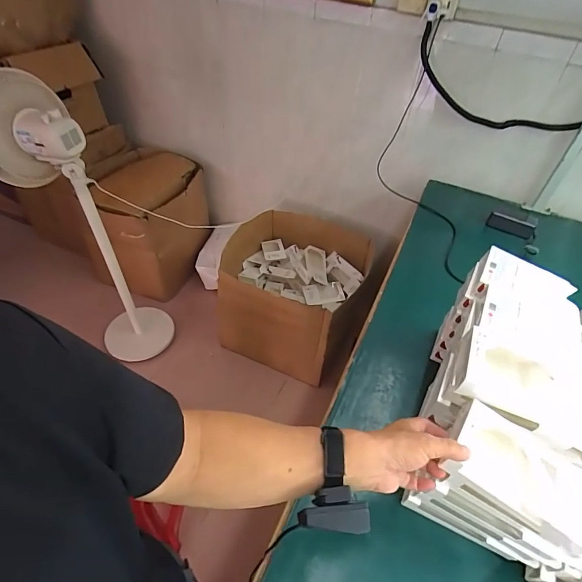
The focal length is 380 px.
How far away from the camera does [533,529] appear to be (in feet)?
1.515

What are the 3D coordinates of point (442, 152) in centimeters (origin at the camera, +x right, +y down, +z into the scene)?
(55.1, -50.1, 138.3)

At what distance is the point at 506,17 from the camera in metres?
1.129

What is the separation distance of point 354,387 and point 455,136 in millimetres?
1031

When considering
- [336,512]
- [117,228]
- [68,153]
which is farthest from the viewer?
[117,228]

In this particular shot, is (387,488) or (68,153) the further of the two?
(68,153)

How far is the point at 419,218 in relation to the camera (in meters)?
1.243

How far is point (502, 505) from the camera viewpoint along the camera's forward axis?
457 millimetres

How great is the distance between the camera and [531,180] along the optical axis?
1.335 metres

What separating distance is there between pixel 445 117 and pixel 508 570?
1.257m

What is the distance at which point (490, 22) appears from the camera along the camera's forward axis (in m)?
1.128

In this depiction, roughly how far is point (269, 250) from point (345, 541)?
1350 mm

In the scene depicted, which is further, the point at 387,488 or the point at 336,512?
the point at 387,488

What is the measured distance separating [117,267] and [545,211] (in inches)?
60.50

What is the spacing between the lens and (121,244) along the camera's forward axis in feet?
5.271

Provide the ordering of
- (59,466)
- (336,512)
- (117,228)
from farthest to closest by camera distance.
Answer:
(117,228), (336,512), (59,466)

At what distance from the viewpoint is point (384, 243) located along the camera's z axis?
1.725m

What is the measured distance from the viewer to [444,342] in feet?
2.484

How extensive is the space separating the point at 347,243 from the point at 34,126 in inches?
47.10

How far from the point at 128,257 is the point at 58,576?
1.729 metres

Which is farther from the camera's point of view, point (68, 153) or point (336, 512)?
point (68, 153)

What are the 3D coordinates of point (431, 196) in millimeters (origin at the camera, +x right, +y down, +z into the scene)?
(490, -331, 1334)

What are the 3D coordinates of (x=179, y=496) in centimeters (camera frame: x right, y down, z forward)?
(-11.5, 21.2, 39.2)
